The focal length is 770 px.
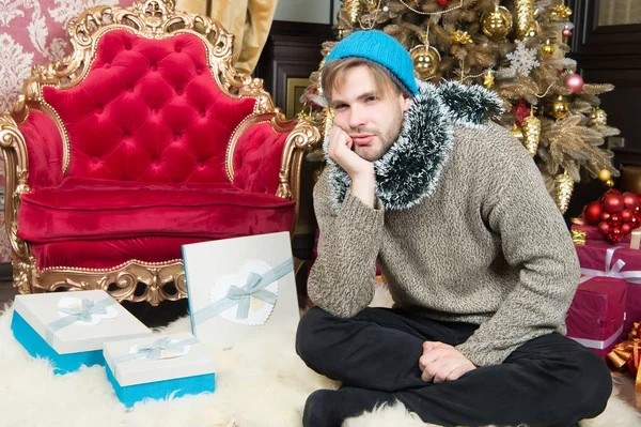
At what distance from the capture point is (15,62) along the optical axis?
3.32 metres

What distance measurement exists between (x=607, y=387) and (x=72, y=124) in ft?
7.21

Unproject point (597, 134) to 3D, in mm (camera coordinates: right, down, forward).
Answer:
(1112, -317, 3098)

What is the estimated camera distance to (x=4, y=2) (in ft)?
10.7

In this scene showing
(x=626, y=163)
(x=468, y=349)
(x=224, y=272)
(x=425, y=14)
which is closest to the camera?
(x=468, y=349)

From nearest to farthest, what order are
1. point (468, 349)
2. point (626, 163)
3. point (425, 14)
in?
point (468, 349), point (425, 14), point (626, 163)

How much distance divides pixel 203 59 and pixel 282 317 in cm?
129

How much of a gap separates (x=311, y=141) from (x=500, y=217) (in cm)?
122

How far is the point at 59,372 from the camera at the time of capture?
2.00m

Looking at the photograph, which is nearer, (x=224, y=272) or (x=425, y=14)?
(x=224, y=272)

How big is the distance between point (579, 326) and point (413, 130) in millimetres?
1008

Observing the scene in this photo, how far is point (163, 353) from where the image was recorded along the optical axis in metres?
1.89

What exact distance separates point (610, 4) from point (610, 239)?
1.66 meters

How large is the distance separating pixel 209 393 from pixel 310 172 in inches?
83.0

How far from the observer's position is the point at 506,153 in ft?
5.48

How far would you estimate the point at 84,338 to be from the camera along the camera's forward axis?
201 cm

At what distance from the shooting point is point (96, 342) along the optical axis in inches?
79.7

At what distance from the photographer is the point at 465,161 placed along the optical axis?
172 cm

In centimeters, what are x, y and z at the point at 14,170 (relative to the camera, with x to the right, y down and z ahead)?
(-101, -14, 255)

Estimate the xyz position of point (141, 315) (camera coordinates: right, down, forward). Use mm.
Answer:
(-656, 372, 2834)

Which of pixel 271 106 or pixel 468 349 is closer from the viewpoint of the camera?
pixel 468 349

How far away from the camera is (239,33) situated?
3566mm

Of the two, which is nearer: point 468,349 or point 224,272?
point 468,349
